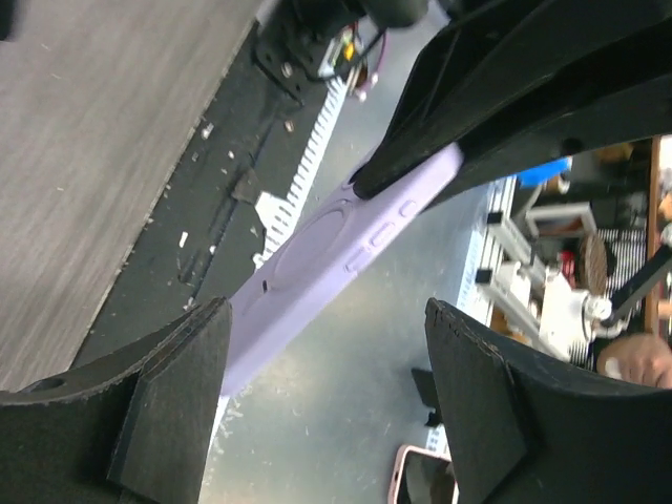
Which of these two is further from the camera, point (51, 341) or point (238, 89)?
point (238, 89)

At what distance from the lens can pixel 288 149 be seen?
0.407m

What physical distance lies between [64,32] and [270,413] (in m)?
0.339

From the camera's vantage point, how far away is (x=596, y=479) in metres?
0.058

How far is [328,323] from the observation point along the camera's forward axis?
1.444 ft

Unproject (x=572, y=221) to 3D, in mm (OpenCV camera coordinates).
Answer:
(1707, -240, 2963)

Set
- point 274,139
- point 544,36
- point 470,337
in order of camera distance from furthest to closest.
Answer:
1. point 274,139
2. point 544,36
3. point 470,337

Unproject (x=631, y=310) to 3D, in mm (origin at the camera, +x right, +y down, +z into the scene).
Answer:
(554, 105, 766)

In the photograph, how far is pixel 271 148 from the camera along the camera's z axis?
0.393 metres

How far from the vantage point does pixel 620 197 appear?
2.997 m

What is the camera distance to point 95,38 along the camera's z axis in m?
0.286

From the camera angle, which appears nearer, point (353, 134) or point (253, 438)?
point (253, 438)

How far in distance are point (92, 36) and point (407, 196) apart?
268mm

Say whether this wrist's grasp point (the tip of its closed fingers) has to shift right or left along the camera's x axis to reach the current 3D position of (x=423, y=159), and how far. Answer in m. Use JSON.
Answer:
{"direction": "right", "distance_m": 0.037}

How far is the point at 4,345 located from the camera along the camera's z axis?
24.7 centimetres

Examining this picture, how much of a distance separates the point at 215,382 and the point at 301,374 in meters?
0.298

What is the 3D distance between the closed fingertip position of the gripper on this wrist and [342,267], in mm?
20

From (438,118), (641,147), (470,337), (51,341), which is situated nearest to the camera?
(470,337)

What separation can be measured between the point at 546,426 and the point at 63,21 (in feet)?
1.155

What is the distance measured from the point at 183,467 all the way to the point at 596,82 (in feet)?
0.549

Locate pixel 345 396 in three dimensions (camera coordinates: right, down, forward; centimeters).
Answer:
(1.0, 15.8, 45.7)

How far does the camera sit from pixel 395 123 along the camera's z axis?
180 millimetres

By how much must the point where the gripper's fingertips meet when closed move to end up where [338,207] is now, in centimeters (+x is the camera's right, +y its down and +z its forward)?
(0.4, -4.0, 4.1)

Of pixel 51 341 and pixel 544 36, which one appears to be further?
pixel 51 341

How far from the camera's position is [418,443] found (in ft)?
1.818

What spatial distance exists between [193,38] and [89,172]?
0.146 metres

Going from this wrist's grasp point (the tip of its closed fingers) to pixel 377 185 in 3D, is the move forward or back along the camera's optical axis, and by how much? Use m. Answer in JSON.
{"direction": "forward", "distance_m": 0.021}
